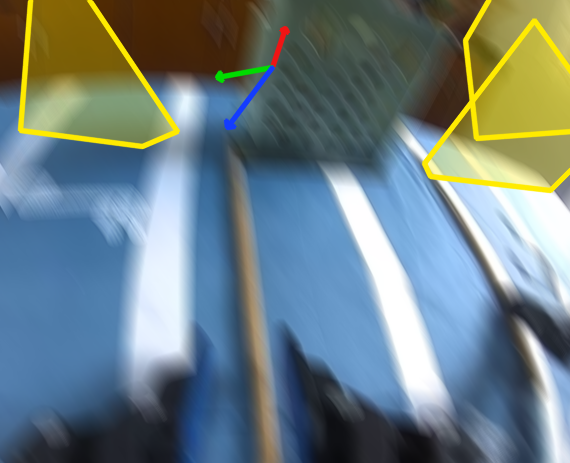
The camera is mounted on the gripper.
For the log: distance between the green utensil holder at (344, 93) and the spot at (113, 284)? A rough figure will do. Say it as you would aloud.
one hundred eighty-two millimetres

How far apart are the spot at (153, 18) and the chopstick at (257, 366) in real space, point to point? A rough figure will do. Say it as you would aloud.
one thousand two hundred seventy millimetres

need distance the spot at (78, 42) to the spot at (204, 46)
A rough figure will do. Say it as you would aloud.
five hundred two millimetres

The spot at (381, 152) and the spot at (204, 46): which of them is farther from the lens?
the spot at (204, 46)

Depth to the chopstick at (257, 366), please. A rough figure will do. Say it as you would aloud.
one hundred twenty-five millimetres

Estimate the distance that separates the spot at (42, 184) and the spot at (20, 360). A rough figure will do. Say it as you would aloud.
one hundred twenty-three millimetres

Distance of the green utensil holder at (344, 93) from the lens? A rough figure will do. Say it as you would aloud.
two hundred two millimetres

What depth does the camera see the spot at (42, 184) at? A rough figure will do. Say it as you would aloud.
one hundred sixty-seven millimetres

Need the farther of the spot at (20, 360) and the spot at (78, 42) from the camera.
the spot at (78, 42)

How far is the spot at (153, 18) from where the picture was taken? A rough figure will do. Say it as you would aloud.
nine hundred thirty-nine millimetres

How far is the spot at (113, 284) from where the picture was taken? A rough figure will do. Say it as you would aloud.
one hundred thirty-six millimetres

